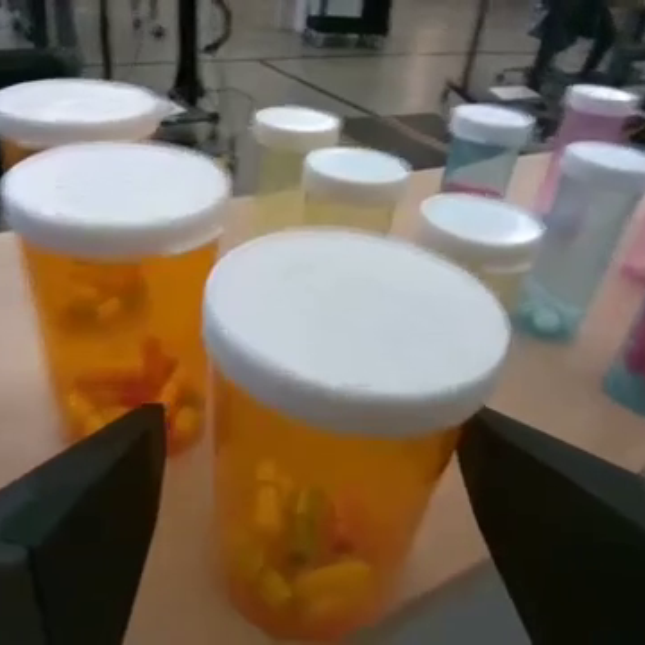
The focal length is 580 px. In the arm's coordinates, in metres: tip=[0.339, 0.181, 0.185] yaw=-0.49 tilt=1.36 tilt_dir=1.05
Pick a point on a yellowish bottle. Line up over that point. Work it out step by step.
Yellowish bottle: at (357, 332)
Going straight down, the gripper lands at: (315, 429)
Gap right in the image ≈ 0.000 m
Gap up in the image ≈ -0.013 m (measured parallel to the ground, though from here the point appears above the landing spot)
Image right, in the arm's axes = (cos(yaw), sin(yaw)) = (cos(-0.49), sin(-0.49)) = (0.882, -0.471)
Image up, in the arm's axes = (-sin(yaw), cos(yaw)) = (0.471, 0.882)
Move = gap right × image right + gap up × image up = 0.000 × (0.882, -0.471) + (-0.013) × (0.471, 0.882) = (-0.006, -0.011) m
Goal = tip + move = (0.339, 0.181) + (-0.006, -0.011) = (0.333, 0.170) m
Length of the move = √((-0.006)² + (-0.011)²) = 0.013 m
Lined up before moving (within 0.02 m)? 0.013 < 0.02, so yes
